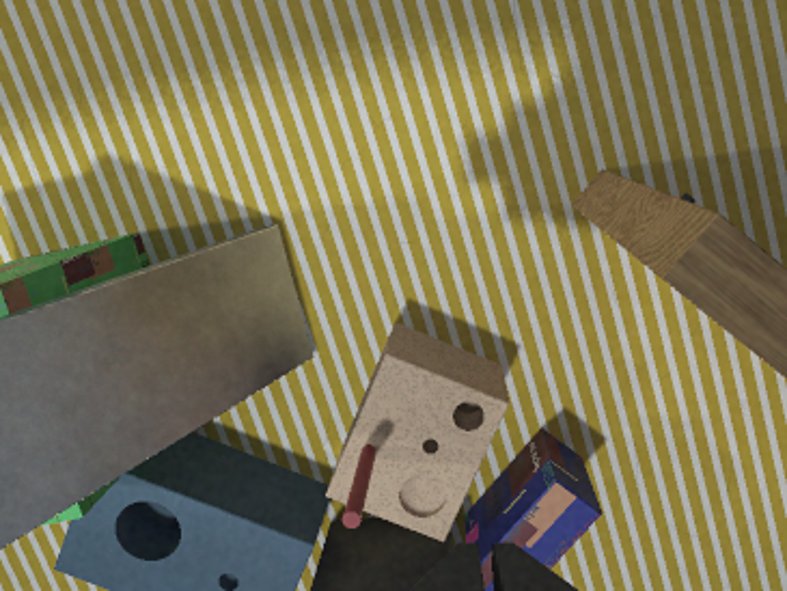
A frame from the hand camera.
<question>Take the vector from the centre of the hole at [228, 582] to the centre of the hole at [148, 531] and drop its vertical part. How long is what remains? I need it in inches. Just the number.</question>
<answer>1.5</answer>
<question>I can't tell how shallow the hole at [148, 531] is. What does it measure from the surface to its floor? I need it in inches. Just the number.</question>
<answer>0.9</answer>
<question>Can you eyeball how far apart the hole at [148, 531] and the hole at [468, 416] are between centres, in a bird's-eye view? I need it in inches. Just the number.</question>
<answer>5.4</answer>
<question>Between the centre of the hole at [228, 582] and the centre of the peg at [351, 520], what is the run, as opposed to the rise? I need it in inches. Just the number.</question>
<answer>3.2</answer>
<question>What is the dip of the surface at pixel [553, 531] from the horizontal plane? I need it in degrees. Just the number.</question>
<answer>0</answer>
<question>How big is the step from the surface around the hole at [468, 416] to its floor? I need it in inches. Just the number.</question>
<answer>0.6</answer>
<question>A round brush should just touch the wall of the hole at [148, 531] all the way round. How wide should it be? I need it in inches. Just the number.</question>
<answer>1.1</answer>
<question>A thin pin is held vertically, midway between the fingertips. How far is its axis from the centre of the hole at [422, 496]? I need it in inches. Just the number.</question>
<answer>2.6</answer>
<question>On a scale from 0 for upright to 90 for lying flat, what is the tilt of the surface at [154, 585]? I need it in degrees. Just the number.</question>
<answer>90</answer>
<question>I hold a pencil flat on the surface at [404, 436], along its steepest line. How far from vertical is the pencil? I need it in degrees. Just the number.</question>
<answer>90</answer>
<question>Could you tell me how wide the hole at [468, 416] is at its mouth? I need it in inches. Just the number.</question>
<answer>0.5</answer>
